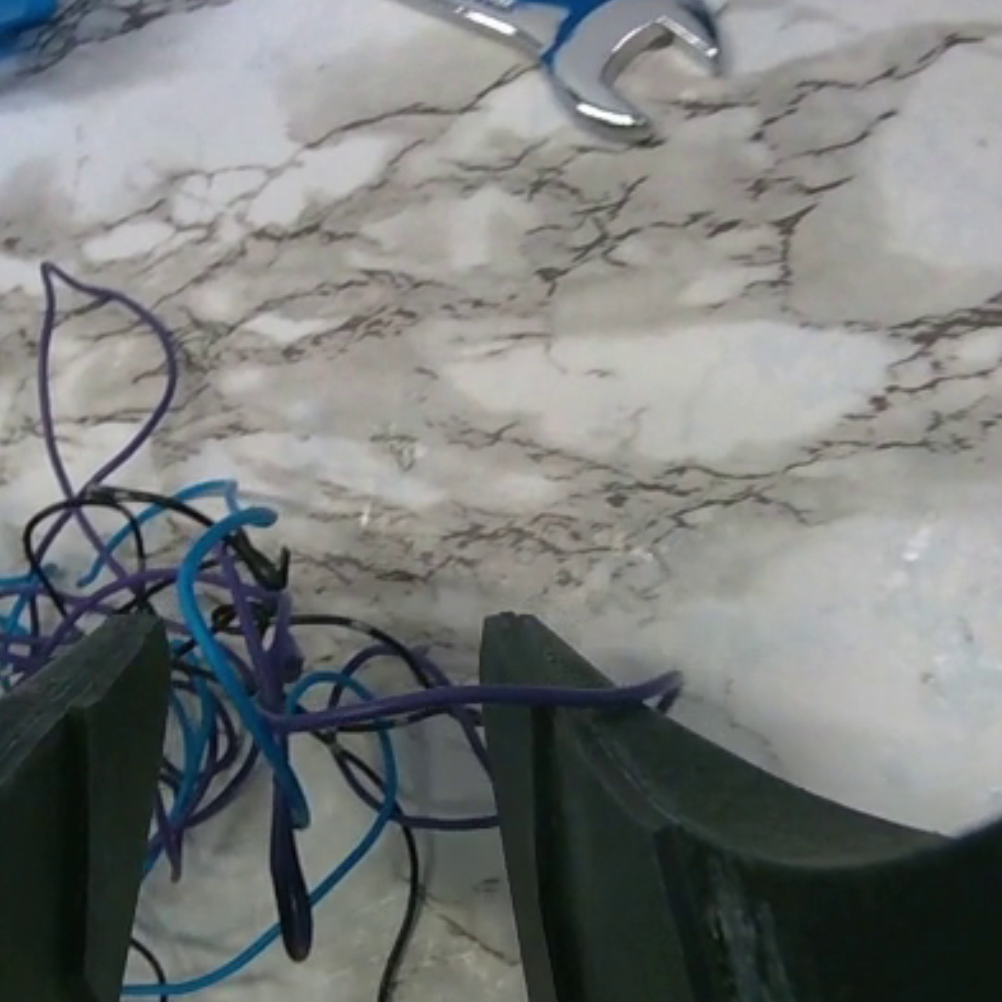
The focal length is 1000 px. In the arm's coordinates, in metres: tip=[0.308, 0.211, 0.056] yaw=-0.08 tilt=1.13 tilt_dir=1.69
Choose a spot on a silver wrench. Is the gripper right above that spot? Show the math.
Silver wrench: pixel (580, 31)
Going straight down, the gripper lands at: (419, 657)
Gap right in the picture ≈ 0.039 m
Gap up in the picture ≈ 0.115 m
Picture right, in the arm's axes = (cos(yaw), sin(yaw)) = (cos(-0.08), sin(-0.08)) = (0.997, -0.080)
Picture up, in the arm's axes = (-sin(yaw), cos(yaw)) = (0.080, 0.997)
Move = gap right × picture right + gap up × picture up = 0.039 × (0.997, -0.080) + 0.115 × (0.080, 0.997) = (0.048, 0.112) m
New position = tip + move = (0.308, 0.211) + (0.048, 0.112) = (0.356, 0.323) m
Distance to move = √(0.048² + 0.112²) = 0.122 m
Lined up (within 0.02 m)? 0.122 ≥ 0.02, so no
